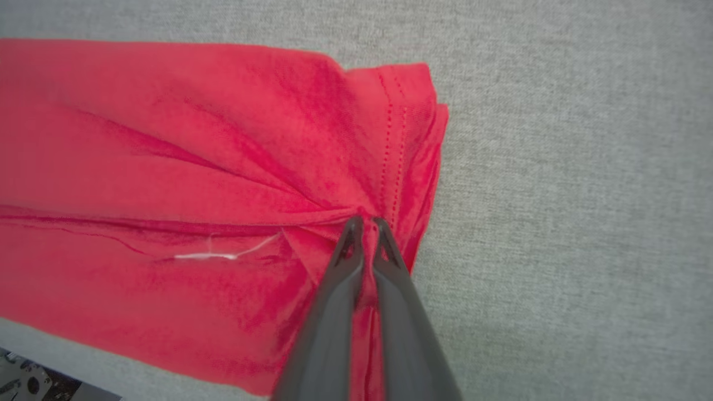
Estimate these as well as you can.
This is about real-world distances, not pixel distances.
As the crow flies, the point at 159,84 to the point at 53,83 is 2.5 in.
The vector from the point at 559,36 to the point at 242,20 has a length of 5.4 in.
From the point at 79,285 to the point at 487,231 it is 7.4 in.
The z-distance from the camera to the point at 487,231 is 4.2 in.
Relative to the camera, the point at 242,20 sits at a depth of 4.8 in.
Along the camera's viewing axis, the point at 53,83 is 4.7 in out.
